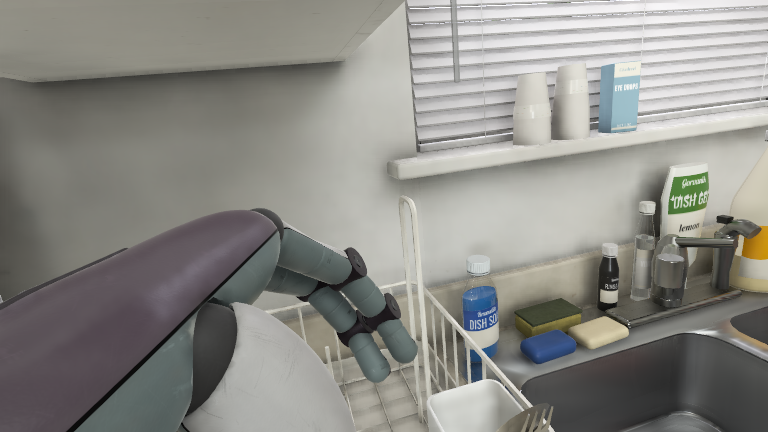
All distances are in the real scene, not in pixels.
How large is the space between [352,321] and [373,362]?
0.02 m

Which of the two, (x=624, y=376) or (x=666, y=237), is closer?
(x=624, y=376)

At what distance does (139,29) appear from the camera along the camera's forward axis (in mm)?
272

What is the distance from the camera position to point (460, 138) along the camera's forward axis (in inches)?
26.31

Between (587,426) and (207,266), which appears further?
(587,426)

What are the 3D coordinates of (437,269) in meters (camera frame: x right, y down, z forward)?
(0.091, 0.091, 0.636)

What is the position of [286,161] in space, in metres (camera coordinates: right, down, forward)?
(-0.138, -0.077, 0.531)

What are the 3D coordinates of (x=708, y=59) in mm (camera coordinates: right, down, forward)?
(626, -302, 722)

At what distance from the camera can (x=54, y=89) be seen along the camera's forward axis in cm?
44.3

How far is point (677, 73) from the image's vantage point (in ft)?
2.29

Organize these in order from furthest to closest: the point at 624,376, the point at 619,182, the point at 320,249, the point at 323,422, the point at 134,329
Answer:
the point at 619,182 > the point at 624,376 > the point at 320,249 > the point at 323,422 > the point at 134,329

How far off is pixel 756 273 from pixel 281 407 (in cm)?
92.4

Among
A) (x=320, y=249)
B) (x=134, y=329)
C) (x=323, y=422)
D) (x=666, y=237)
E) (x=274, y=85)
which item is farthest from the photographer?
(x=666, y=237)

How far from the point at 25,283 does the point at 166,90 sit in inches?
12.09

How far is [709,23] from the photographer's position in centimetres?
70.4

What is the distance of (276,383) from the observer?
7.7cm

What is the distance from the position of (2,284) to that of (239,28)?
18.54 inches

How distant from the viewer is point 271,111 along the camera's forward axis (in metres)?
0.51

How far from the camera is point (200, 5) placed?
0.771 ft

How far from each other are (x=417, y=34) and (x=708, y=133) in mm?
543

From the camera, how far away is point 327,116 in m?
0.53

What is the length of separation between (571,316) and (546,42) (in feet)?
1.50

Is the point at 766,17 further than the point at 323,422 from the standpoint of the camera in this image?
Yes
